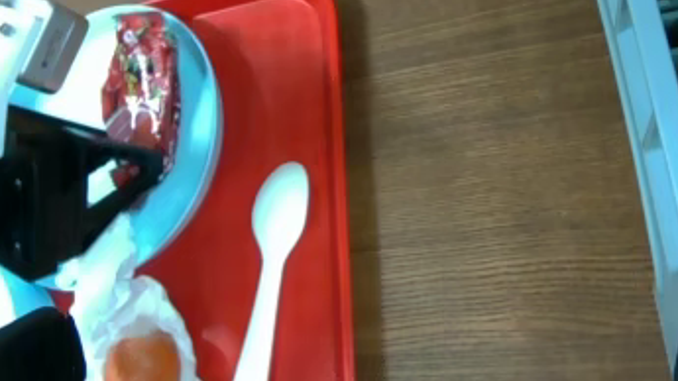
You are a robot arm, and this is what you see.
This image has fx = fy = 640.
Input: If a spotlight crossed the photo starting at the left edge, would it light the red wrapper before or after lighting the centre?
Output: Before
Input: If grasping right here misses the red wrapper, should the retry be further to the left or right in the camera view?
Output: Left
Input: Turning the camera which way, right or left, would succeed in moving the light blue plate at [173, 199] toward the centre of the frame?
Output: Left
